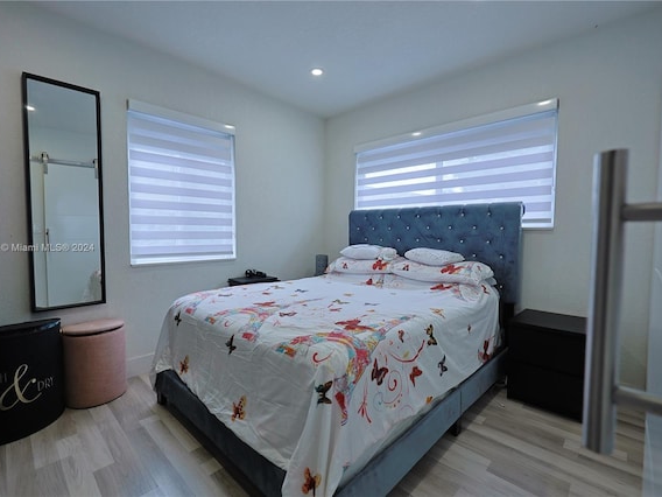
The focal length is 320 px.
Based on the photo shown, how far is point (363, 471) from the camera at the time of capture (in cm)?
122

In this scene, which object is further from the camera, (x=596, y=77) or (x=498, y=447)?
(x=596, y=77)

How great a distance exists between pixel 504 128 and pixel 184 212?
9.73 ft

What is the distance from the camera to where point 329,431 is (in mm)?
1102

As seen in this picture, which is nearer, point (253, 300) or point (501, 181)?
point (253, 300)

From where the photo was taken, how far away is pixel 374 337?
1.38 metres

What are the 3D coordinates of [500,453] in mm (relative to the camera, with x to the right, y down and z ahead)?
(908, 1101, 1743)

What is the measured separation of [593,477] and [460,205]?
2025 millimetres

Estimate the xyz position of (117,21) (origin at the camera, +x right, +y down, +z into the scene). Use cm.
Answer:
(-156, -164, 223)

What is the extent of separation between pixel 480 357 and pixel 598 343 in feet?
6.40

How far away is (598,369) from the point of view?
40cm

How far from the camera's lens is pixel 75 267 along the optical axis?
223cm

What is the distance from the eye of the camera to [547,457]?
172cm

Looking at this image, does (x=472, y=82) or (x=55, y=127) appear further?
(x=472, y=82)

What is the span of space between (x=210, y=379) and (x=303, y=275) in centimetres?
240

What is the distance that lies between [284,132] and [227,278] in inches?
70.3

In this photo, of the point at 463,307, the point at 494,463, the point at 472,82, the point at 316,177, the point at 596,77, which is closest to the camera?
the point at 494,463

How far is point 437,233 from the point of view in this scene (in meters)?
3.06

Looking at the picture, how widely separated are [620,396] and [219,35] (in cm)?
295

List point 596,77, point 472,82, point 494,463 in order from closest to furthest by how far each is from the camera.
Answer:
point 494,463 → point 596,77 → point 472,82

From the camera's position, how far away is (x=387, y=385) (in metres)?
1.35

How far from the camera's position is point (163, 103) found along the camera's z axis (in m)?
2.67

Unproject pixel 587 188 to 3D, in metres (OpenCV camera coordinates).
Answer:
(1.91, -0.45, 2.45)
